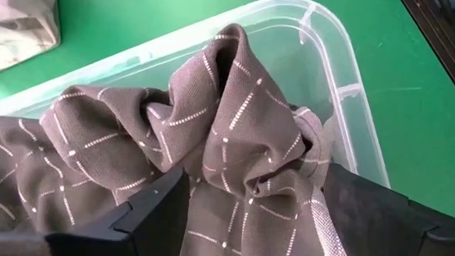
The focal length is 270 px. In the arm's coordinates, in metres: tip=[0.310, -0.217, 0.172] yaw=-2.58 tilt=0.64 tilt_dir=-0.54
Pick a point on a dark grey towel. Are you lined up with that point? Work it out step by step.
Dark grey towel: pixel (229, 129)
Spot straight below the gripper: (275, 182)
Gap right in the picture ≈ -0.016 m
Gap up in the picture ≈ 0.024 m
Picture right, in the arm's axes = (cos(yaw), sin(yaw)) = (cos(-2.58), sin(-2.58)) = (-0.846, -0.533)
Picture up, in the arm's axes = (-sin(yaw), cos(yaw)) = (0.533, -0.846)
Move = gap right · picture right + gap up · picture up = -0.016 · (-0.846, -0.533) + 0.024 · (0.533, -0.846) = (0.026, -0.012) m
Goal = tip + move = (0.310, -0.217) + (0.026, -0.012) = (0.336, -0.229) m
Distance to move = √(0.026² + (-0.012)²) = 0.029 m
Lined up (within 0.02 m)? 0.029 ≥ 0.02, so no
